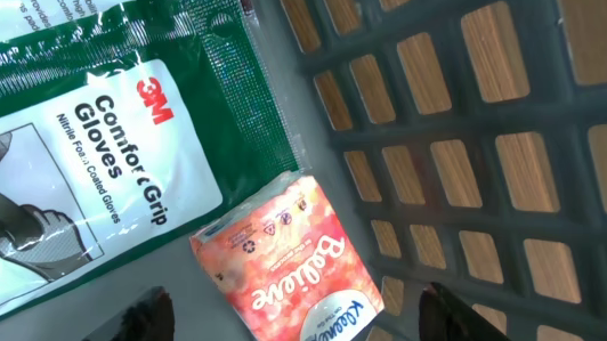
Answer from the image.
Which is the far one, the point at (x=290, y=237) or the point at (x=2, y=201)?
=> Looks like the point at (x=290, y=237).
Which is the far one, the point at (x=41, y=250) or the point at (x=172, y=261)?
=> Looks like the point at (x=172, y=261).
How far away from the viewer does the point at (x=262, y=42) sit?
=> I'd say 0.154 metres.
